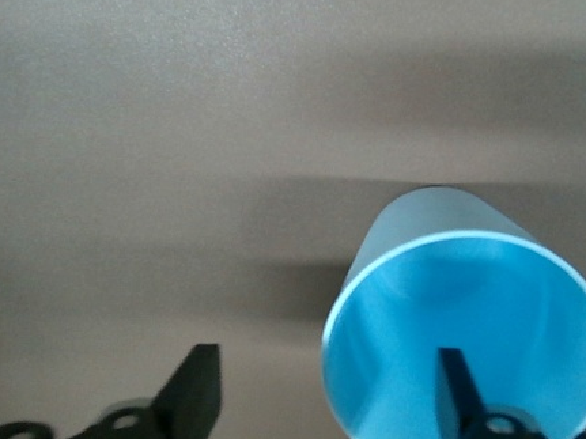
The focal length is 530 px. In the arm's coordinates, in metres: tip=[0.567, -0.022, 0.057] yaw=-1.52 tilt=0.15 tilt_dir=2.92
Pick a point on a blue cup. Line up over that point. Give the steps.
Blue cup: pixel (445, 272)
Where the gripper would land: (342, 300)
Gap right in the image: about 0.044 m
Gap up in the image: about 0.014 m
Image right, in the arm's axes = (cos(yaw), sin(yaw)) = (cos(-1.52), sin(-1.52)) = (0.051, -0.999)
Image up, in the arm's axes = (-sin(yaw), cos(yaw)) = (0.999, 0.051)
Move = gap right * image right + gap up * image up = 0.044 * (0.051, -0.999) + 0.014 * (0.999, 0.051) = (0.016, -0.043) m
New position = tip + move = (0.567, -0.022) + (0.016, -0.043) = (0.583, -0.065) m
Length of the move = sqrt(0.016^2 + (-0.043)^2) = 0.046 m
Lined up before moving (within 0.02 m)? 0.046 >= 0.02, so no
